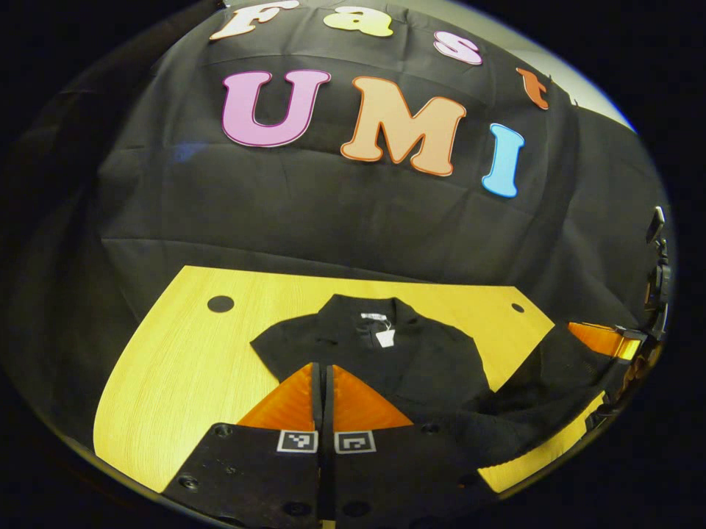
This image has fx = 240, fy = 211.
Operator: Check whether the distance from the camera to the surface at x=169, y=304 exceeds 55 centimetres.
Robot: No
